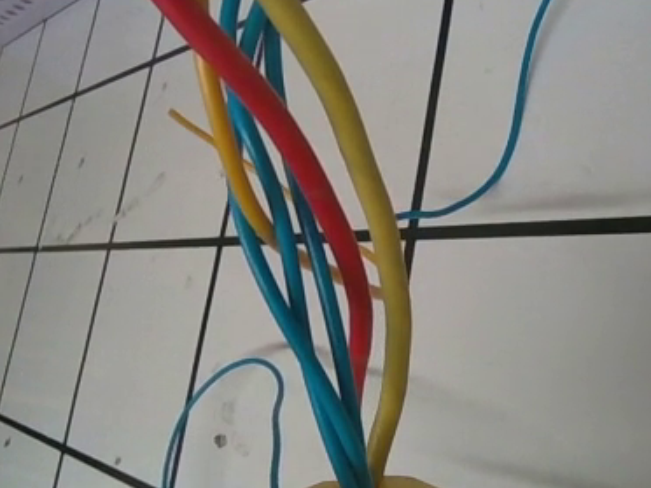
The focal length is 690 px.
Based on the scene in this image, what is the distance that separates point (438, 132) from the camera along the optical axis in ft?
0.674

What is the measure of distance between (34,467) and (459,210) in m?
0.272

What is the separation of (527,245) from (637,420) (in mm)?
50

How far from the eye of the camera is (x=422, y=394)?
185 mm

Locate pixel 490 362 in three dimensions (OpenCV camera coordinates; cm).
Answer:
(4.2, 3.0, 17.2)

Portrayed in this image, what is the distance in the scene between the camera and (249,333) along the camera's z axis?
24.9cm

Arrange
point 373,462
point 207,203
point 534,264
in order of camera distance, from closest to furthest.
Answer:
1. point 373,462
2. point 534,264
3. point 207,203

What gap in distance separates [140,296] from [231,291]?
71mm

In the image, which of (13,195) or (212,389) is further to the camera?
(13,195)

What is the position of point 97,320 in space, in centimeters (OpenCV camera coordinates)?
(-11.1, 3.8, 33.9)

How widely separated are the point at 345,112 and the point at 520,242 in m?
0.118

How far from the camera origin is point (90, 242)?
370mm

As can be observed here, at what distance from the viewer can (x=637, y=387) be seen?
143 millimetres

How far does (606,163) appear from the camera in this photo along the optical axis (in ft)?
0.534

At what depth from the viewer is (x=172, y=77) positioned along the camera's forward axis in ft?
1.138

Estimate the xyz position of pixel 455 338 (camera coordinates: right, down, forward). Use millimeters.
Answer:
(35, 25, 182)

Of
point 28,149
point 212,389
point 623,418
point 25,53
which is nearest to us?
point 623,418

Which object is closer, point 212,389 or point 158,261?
point 212,389

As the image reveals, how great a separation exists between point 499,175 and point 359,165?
0.404 ft

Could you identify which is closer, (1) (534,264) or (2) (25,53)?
(1) (534,264)

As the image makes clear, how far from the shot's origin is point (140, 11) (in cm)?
39.8

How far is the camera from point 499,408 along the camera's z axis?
16.6cm

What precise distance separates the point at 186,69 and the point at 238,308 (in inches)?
5.48
